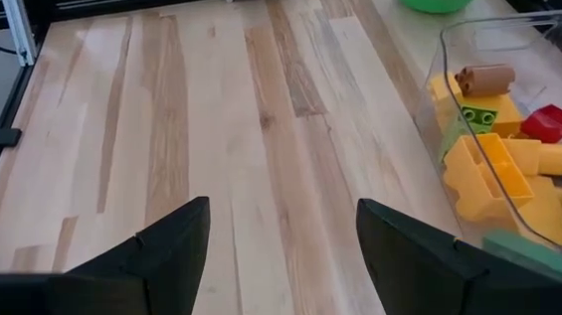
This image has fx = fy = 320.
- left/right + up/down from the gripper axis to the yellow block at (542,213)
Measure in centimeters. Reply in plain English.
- The alignment correction needed for the yellow block at (542,213) in the tool frame is 22.9 centimeters right and 8.2 centimeters down.
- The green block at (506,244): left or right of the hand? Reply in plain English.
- The side of the gripper that the green block at (506,244) is on is the right.
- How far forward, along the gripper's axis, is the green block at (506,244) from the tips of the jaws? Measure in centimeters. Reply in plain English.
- Along the gripper's pointing direction, the green block at (506,244) lies ahead of the fingertips by 11.1 centimeters.
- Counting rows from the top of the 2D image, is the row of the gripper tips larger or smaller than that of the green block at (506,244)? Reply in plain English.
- The row number is smaller for the gripper tips.
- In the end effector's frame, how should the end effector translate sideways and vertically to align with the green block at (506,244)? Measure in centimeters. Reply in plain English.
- The alignment correction needed for the green block at (506,244) in the tool frame is 18.5 centimeters right and 9.6 centimeters down.
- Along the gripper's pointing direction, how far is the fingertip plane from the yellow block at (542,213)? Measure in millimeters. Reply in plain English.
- The along-axis distance from the fingertips to the yellow block at (542,213) works out to 136 millimeters.
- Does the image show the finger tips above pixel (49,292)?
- Yes.
